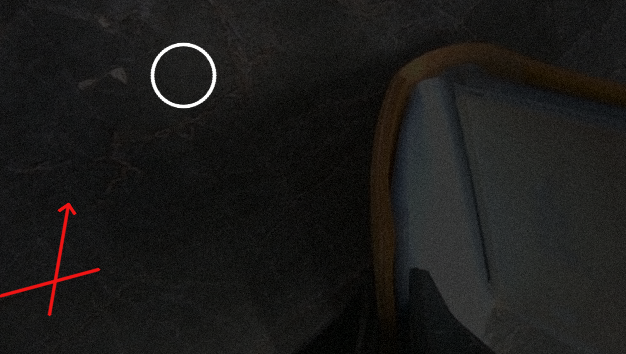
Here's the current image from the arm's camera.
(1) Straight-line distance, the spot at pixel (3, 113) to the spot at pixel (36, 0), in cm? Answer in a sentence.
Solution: Measured in 3D, the distance from the spot at pixel (3, 113) to the spot at pixel (36, 0) is 2.1 centimeters.
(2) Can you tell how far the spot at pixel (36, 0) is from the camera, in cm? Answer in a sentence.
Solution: The depth of the spot at pixel (36, 0) is 10.8 centimeters.
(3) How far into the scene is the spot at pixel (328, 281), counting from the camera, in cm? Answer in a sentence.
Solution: The z-distance from the camera to the spot at pixel (328, 281) is 15.9 centimeters.
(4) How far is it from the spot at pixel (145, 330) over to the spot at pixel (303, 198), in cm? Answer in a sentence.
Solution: Measured in 3D, the distance from the spot at pixel (145, 330) to the spot at pixel (303, 198) is 5.0 centimeters.
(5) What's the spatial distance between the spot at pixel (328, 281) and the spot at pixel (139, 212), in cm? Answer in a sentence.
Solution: The Euclidean distance from the spot at pixel (328, 281) to the spot at pixel (139, 212) measures 5.6 centimeters.
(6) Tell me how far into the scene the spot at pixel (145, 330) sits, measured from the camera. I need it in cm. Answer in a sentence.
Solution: The scene depth at the spot at pixel (145, 330) is 13.9 centimeters.
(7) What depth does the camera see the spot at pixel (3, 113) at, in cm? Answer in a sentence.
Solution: The camera sees the spot at pixel (3, 113) at a depth of 11.2 centimeters.
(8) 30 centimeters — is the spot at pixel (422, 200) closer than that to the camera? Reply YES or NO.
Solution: YES
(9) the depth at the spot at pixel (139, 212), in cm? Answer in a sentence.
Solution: The image puts the spot at pixel (139, 212) at a depth of 12.9 centimeters.
